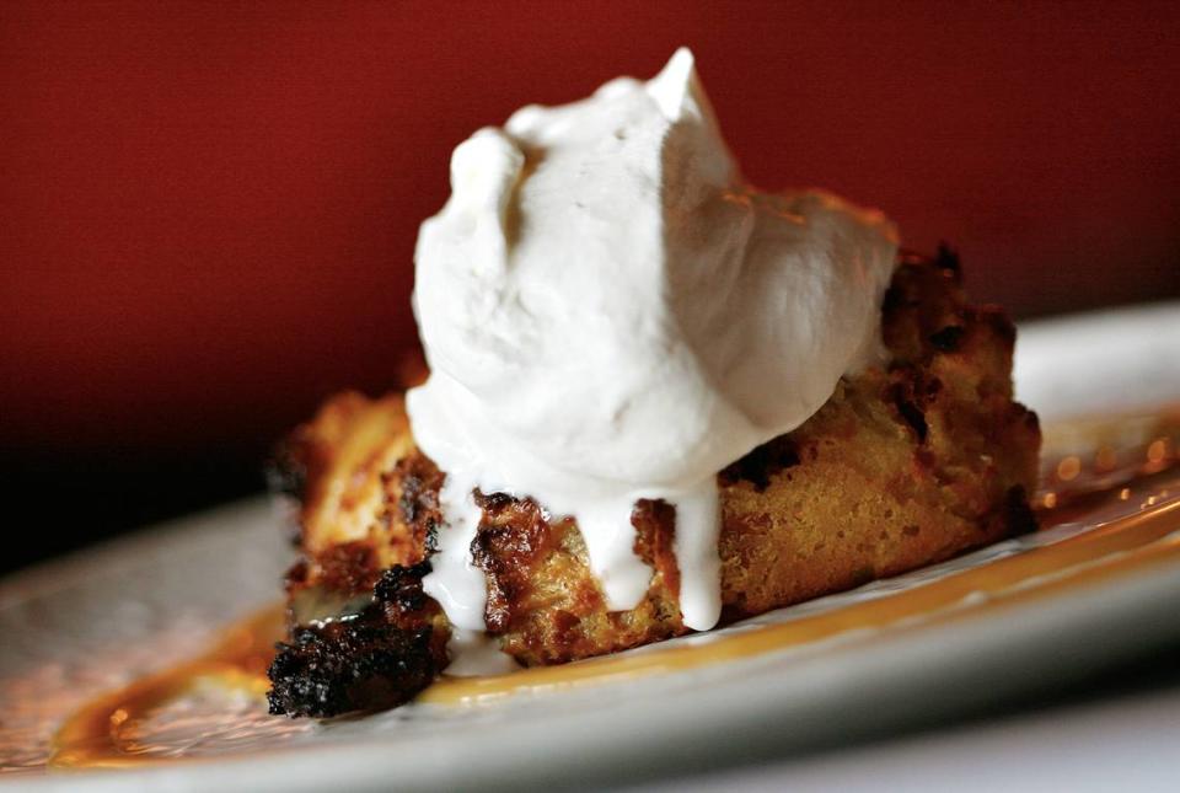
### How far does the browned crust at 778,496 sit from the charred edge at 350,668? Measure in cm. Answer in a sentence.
I'd say 6.1 cm.

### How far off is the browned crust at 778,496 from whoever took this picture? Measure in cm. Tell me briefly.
Around 25.0 cm.

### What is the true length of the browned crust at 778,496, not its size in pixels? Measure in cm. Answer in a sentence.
I'd guess 10.2 cm.

